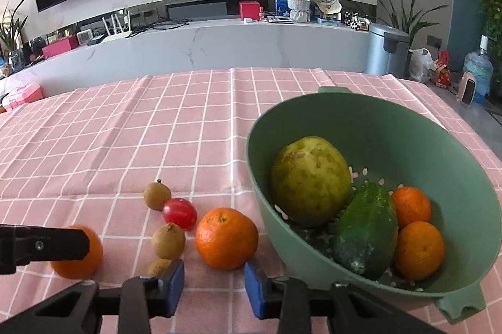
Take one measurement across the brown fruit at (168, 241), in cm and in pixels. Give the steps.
Physical size ≈ 2.6 cm
Edge pixels: (152, 246), (185, 237)
Size in the image = √((185 - 152)² + (246 - 237)²) = 34 px
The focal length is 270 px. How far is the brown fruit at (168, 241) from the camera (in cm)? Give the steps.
Depth = focal length · physical size / size in the image = 270 · 2.6 / 34 = 20.6 cm
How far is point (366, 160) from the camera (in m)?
0.242
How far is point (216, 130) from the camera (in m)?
0.333
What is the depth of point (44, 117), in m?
0.451
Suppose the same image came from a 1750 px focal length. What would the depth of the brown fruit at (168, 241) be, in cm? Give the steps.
Depth = focal length · physical size / size in the image = 1750 · 2.6 / 34 = 133.8 cm
